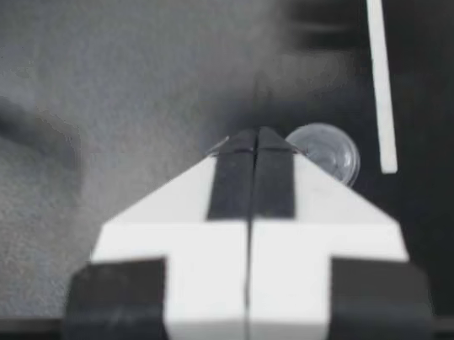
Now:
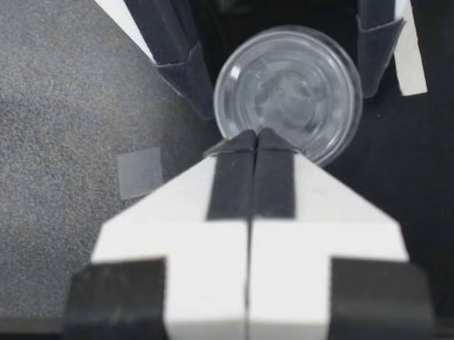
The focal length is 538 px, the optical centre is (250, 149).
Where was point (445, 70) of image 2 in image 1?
[409, 157]
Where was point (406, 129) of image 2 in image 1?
[382, 187]
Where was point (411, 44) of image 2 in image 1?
[391, 140]
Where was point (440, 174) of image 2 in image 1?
[399, 215]
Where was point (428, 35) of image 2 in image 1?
[401, 136]
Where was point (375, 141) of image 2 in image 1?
[363, 192]
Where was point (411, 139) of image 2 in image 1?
[385, 193]
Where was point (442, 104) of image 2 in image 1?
[405, 176]
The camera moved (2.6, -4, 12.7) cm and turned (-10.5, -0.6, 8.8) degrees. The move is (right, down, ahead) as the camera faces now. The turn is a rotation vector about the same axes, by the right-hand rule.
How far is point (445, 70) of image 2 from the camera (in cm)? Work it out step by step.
In image 1: (409, 157)
Lens distortion: small
With the camera's turn undone = (409, 157) rotated by (10.5, 0.6, -8.8) degrees = (410, 32)
Parallax in y = 32 - 70 = -38 px
Pixels from centre = 32 - 149 = -117 px
Depth = (focal length * move down - pixels from centre * move ahead) / parallax = (538 * (-4) - (-117) * 12.7) / (-38) = (-2152 - (-1485.9)) / (-38) = -666.1 / (-38) = 17.5 cm
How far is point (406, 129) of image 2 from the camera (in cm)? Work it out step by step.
In image 1: (382, 187)
Lens distortion: small
With the camera's turn undone = (382, 187) rotated by (10.5, 0.6, -8.8) degrees = (386, 67)
Parallax in y = 67 - 129 = -62 px
Pixels from centre = 67 - 149 = -82 px
Depth = (focal length * move down - pixels from centre * move ahead) / parallax = (538 * (-4) - (-82) * 12.7) / (-62) = (-2152 - (-1041.4)) / (-62) = -1110.6 / (-62) = 17.9 cm
